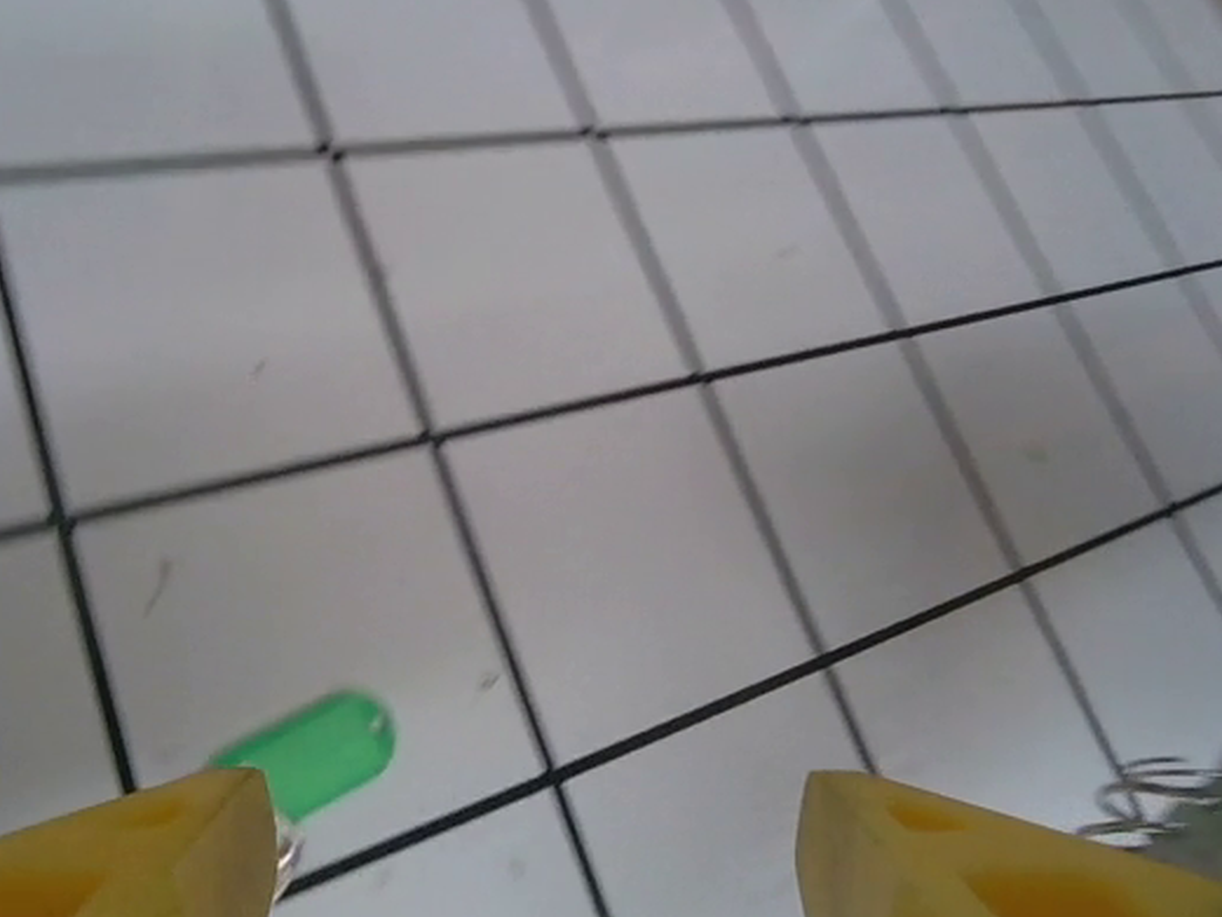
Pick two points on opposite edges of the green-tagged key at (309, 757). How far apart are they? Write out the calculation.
Physical span: about 2.3 cm
Edges: (288, 718), (334, 800)
Span in pixels = sqrt((334 - 288)^2 + (800 - 718)^2) = 94 px
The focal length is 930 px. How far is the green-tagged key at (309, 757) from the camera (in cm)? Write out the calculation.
Distance from the camera = focal length * physical span / span in pixels = 930 * 2.3 / 94 = 22.8 cm
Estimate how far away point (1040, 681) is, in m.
0.321
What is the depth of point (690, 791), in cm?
26.0
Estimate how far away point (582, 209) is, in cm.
32.1
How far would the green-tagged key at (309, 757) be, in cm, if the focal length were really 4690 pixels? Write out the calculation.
Distance from the camera = focal length * physical span / span in pixels = 4690 * 2.3 / 94 = 114.8 cm
